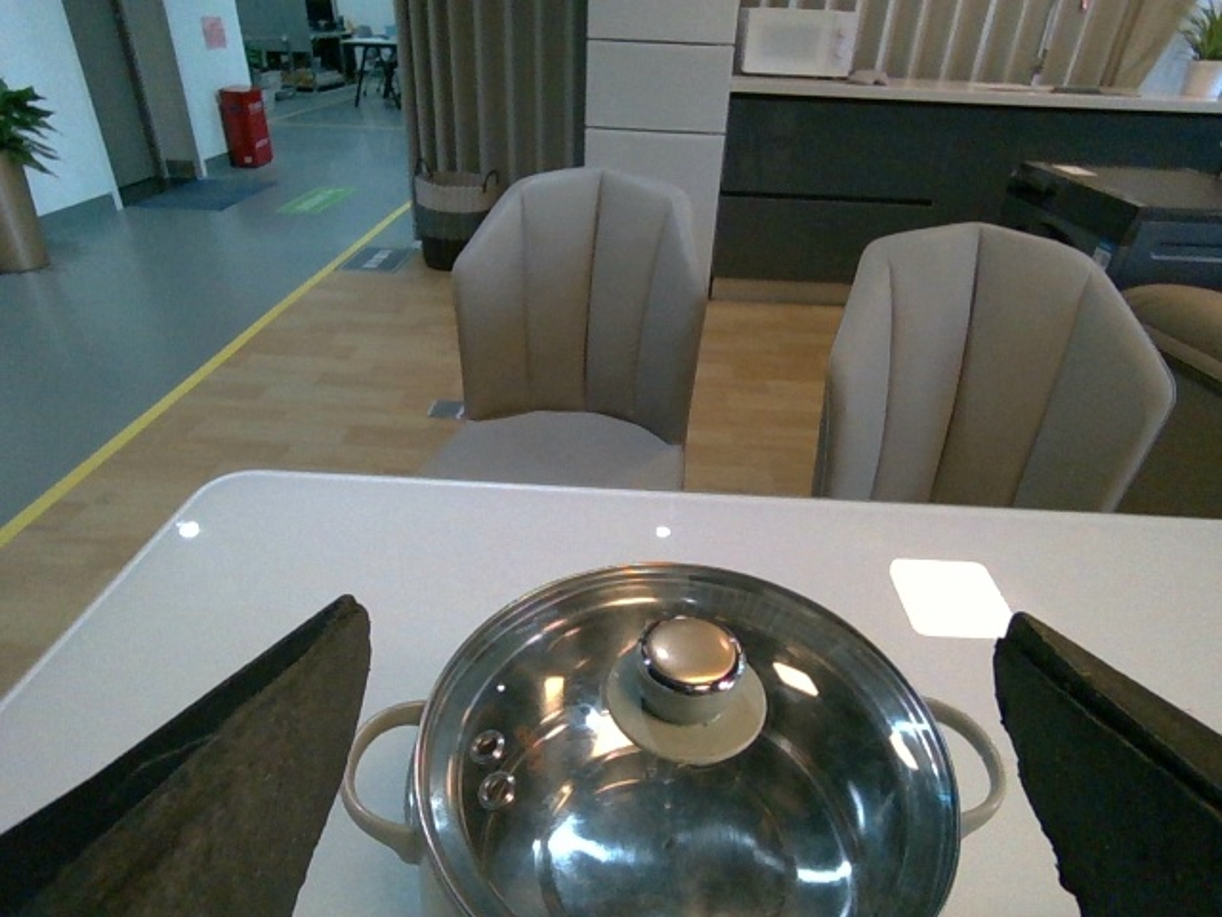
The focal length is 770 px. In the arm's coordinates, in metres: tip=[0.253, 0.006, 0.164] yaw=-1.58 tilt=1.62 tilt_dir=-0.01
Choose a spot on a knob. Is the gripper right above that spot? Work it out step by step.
Knob: pixel (688, 660)
Going straight down, the gripper lands: below the image
Gap right in the image ≈ 0.028 m
Gap up in the image ≈ 0.160 m
Image right, in the arm's axes = (cos(yaw), sin(yaw)) = (cos(-1.58), sin(-1.58)) = (-0.009, -1.000)
Image up, in the arm's axes = (-sin(yaw), cos(yaw)) = (1.000, -0.009)
Move = gap right · image right + gap up · image up = 0.028 · (-0.009, -1.000) + 0.160 · (1.000, -0.009) = (0.160, -0.029) m
Goal = tip + move = (0.253, 0.006) + (0.160, -0.029) = (0.413, -0.023) m
Distance to move = √(0.160² + (-0.029)²) = 0.163 m
Lined up (within 0.02 m)? 0.163 ≥ 0.02, so no
